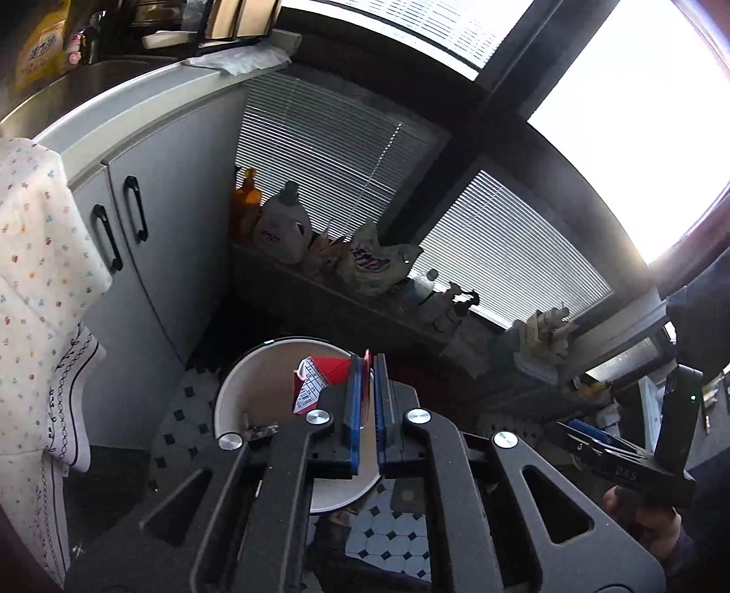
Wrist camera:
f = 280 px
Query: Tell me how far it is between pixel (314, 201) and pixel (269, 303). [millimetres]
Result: About 414mm.
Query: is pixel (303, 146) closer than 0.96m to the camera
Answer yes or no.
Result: Yes.
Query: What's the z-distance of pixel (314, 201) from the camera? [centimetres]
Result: About 76.7cm.
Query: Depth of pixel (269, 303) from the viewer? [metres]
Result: About 0.975m.
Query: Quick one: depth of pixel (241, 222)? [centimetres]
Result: About 73.2cm.
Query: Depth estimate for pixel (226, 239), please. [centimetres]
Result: About 72.6cm.
